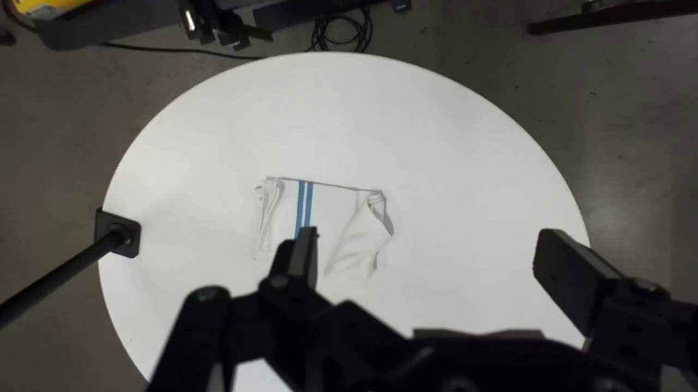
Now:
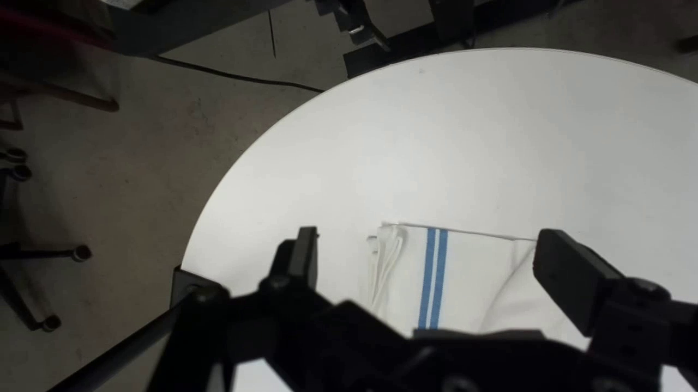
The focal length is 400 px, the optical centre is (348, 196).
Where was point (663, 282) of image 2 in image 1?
[446, 219]
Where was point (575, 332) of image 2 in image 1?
[396, 252]
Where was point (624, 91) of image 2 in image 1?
[425, 92]
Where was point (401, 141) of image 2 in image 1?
[278, 116]
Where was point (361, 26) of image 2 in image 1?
[238, 41]
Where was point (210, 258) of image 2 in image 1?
[128, 202]
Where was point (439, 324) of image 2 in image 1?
hidden
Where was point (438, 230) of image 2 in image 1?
[306, 182]
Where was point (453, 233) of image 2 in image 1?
[316, 185]
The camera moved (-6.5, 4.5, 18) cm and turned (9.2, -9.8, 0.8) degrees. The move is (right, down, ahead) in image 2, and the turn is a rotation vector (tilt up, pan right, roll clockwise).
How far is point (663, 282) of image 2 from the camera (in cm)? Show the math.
Same point in image 1: (446, 219)
Lens distortion: small
Without the rotation = (446, 219) rotated by (-9.2, 9.8, -0.8) degrees = (527, 286)
Shift in x = 527 - 663 = -136 px
Pixels from centre = 527 - 348 = 179 px
Depth = (focal length · move right - pixels from centre · move ahead) / shift = (400 · (-6.5) - 179 · 18) / (-136) = (-2600 - 3222) / (-136) = -5822 / (-136) = 42.8 cm
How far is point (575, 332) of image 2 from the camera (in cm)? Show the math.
Same point in image 1: (396, 252)
Lens distortion: small
Without the rotation = (396, 252) rotated by (-9.2, 9.8, -0.8) degrees = (472, 322)
Shift in x = 472 - 575 = -103 px
Pixels from centre = 472 - 348 = 124 px
Depth = (focal length · move right - pixels from centre · move ahead) / shift = (400 · (-6.5) - 124 · 18) / (-103) = (-2600 - 2232) / (-103) = -4832 / (-103) = 46.9 cm
